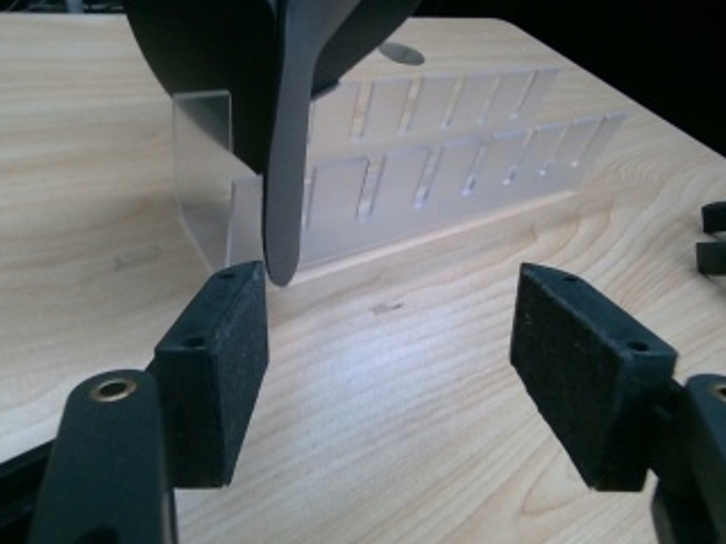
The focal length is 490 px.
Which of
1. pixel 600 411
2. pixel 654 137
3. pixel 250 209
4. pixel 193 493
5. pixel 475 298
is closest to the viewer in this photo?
pixel 600 411

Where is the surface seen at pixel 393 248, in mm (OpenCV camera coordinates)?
(18, -14, 289)

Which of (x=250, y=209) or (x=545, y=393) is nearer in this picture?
(x=545, y=393)

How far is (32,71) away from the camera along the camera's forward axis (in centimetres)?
31.6

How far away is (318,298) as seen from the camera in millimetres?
248

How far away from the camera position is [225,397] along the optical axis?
73 mm

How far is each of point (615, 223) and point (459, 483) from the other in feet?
0.86

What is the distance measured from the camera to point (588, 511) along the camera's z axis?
0.21 meters

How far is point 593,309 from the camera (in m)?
0.08

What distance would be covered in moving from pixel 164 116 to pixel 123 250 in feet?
0.41

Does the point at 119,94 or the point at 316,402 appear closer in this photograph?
the point at 316,402

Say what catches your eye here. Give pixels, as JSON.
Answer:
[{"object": "clear rack", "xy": [432, 171]}]

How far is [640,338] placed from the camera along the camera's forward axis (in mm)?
72

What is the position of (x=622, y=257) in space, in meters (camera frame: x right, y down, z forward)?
(0.181, -0.010, 0.346)

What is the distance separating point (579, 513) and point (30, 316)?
0.24m

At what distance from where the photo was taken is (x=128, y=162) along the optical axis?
0.920 feet

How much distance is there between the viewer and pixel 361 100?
28.7cm

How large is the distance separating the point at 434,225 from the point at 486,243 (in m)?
0.04
